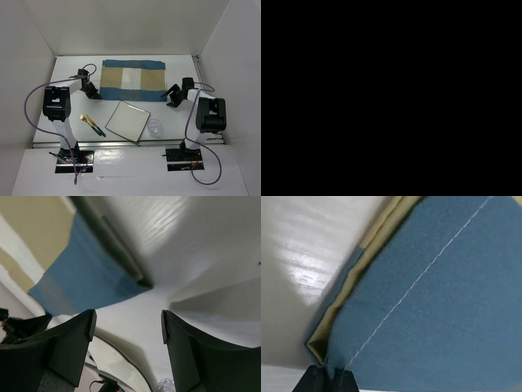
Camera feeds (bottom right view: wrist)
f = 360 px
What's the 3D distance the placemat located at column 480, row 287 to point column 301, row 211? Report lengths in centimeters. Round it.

Straight line: 10cm.

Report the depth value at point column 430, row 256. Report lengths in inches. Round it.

Approximately 6in.

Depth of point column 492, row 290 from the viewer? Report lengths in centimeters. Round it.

The camera is 17cm from point column 492, row 290.

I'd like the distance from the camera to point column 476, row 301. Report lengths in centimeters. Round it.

17cm, roughly.

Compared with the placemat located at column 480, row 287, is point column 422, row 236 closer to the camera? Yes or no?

yes

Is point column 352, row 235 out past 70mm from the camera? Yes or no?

yes

